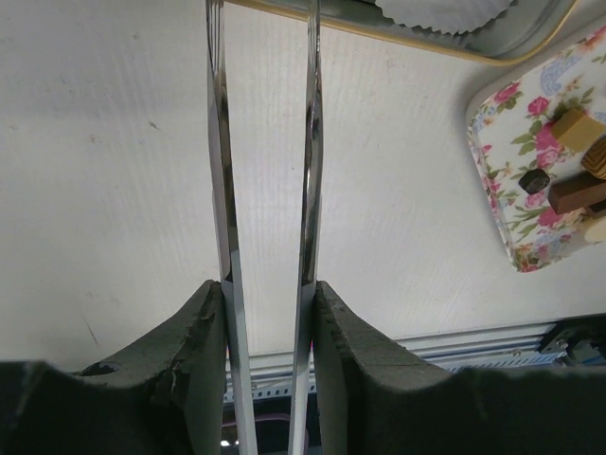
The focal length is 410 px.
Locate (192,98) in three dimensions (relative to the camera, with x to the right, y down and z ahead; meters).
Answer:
(-0.059, -0.069, 0.217)

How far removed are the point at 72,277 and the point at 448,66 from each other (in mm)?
290

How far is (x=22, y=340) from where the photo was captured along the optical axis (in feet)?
1.11

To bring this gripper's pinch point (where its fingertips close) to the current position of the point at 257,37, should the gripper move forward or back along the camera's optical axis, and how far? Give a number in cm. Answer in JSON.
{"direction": "forward", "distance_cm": 5.3}

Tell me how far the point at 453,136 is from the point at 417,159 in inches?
1.03

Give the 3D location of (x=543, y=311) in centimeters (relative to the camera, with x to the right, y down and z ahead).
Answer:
(27.1, 9.5, 47.9)

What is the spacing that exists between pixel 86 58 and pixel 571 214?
1.216ft

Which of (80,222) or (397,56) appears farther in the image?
(80,222)

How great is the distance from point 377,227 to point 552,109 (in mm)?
135

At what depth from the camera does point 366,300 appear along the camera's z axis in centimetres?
39.2

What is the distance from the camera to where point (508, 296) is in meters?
0.44

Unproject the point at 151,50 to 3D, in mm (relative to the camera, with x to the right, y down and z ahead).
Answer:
(-74, -86, 195)

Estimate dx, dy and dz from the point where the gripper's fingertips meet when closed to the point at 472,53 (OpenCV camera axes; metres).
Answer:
(0.081, -0.092, 0.025)

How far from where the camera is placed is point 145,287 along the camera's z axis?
0.32 m

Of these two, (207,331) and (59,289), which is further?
(59,289)

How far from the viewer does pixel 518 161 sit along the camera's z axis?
295 mm

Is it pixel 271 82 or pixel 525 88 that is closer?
pixel 271 82

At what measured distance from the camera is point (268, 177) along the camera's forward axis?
26.5cm

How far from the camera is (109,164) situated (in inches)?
9.23

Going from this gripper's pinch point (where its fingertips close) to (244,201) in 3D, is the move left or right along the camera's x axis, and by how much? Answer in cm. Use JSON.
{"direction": "left", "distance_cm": 2.8}

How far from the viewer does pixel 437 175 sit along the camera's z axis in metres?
0.29

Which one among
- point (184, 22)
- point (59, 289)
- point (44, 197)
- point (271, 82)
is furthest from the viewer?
point (59, 289)

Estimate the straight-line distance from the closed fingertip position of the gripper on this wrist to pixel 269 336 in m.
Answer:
0.28

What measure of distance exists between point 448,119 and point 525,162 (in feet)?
0.26

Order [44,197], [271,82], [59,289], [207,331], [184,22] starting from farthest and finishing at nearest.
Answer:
1. [59,289]
2. [44,197]
3. [271,82]
4. [184,22]
5. [207,331]

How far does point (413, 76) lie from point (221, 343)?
197mm

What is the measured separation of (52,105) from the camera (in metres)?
0.20
